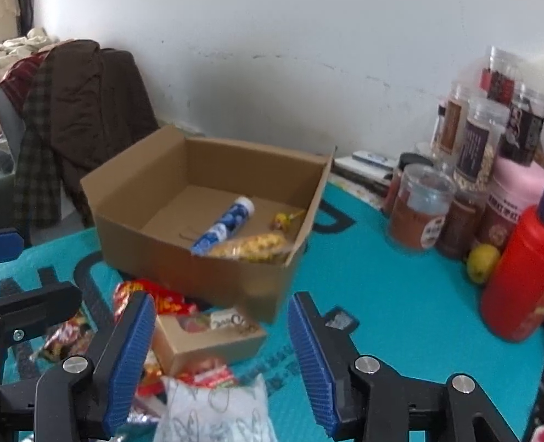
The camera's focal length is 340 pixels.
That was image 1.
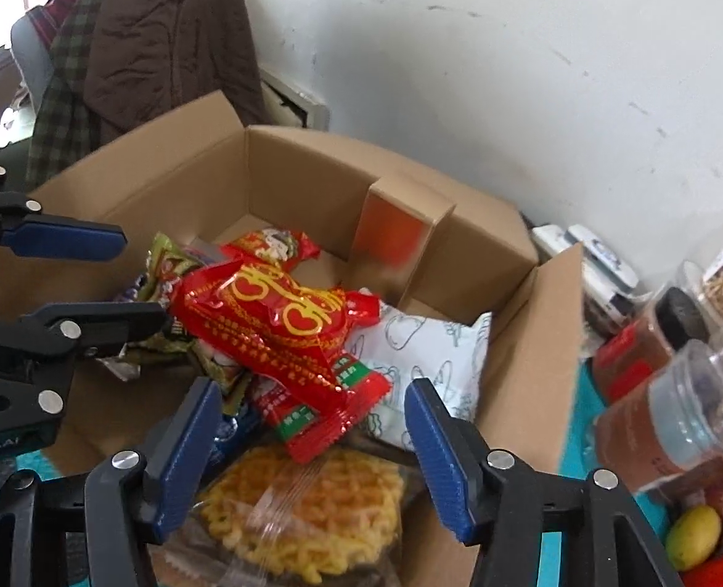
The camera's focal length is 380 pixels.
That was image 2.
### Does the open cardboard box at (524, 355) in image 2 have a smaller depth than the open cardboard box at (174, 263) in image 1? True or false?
true

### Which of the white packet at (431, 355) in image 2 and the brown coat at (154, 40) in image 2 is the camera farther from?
the brown coat

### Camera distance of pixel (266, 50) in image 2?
roughly 32.1 inches

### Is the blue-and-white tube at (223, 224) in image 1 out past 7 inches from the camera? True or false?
true

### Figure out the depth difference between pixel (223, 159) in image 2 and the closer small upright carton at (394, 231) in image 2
roughly 1.5 inches

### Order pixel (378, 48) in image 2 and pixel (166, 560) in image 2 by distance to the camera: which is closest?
pixel (166, 560) in image 2

